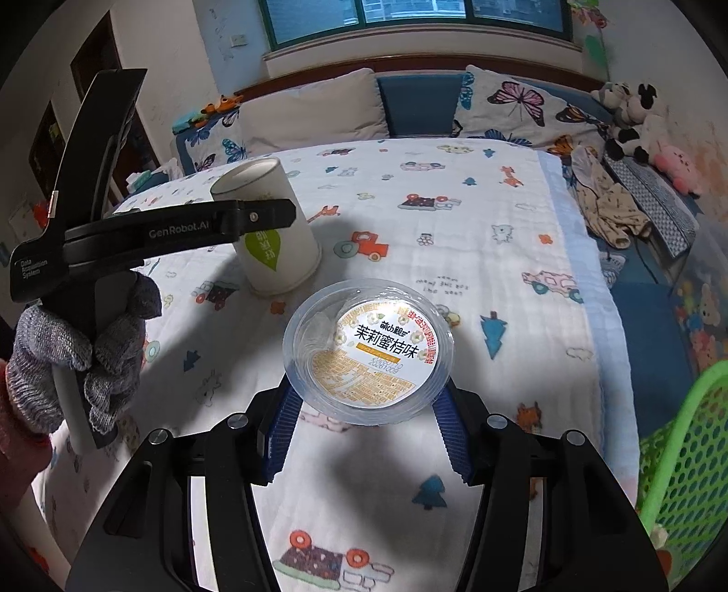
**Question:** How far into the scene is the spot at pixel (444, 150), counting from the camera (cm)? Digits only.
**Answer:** 34.0

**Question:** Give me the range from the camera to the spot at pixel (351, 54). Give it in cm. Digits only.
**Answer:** 124.8

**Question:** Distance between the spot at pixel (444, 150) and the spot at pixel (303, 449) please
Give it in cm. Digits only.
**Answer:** 37.6

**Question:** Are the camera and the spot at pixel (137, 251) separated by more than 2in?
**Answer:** yes

